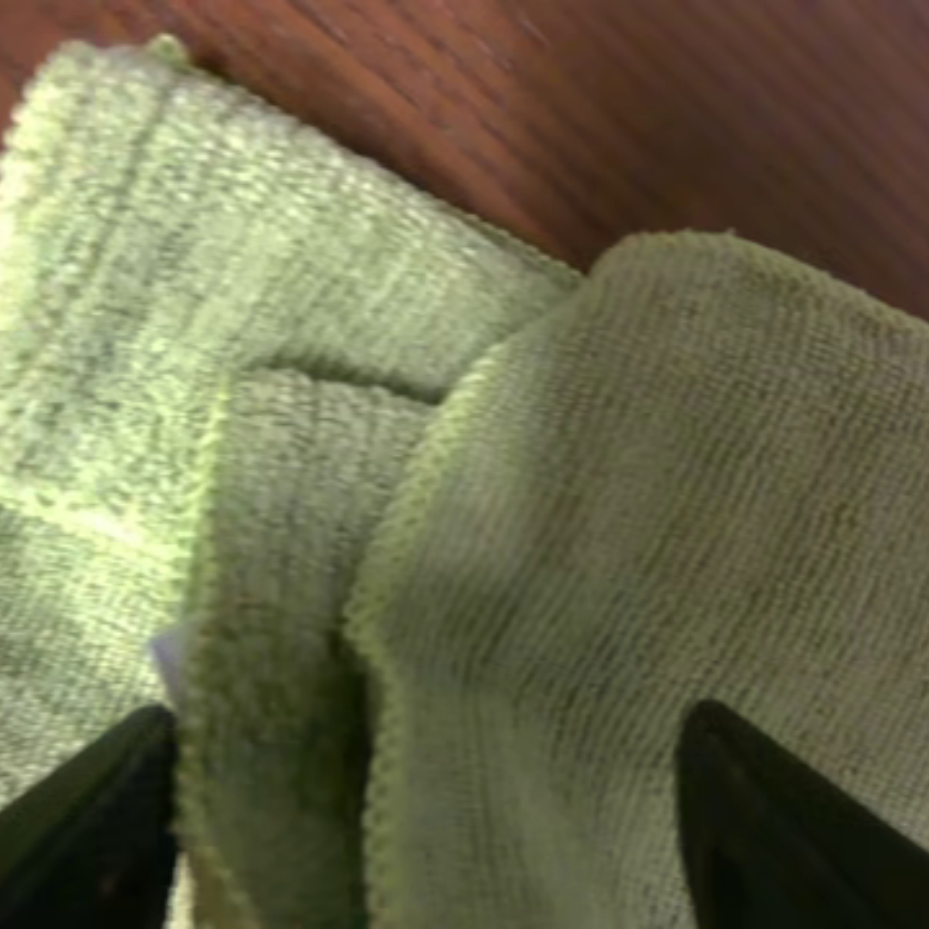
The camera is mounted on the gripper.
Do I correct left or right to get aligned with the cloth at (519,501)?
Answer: Right
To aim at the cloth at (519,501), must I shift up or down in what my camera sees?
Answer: Up
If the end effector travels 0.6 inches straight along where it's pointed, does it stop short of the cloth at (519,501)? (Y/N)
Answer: Y
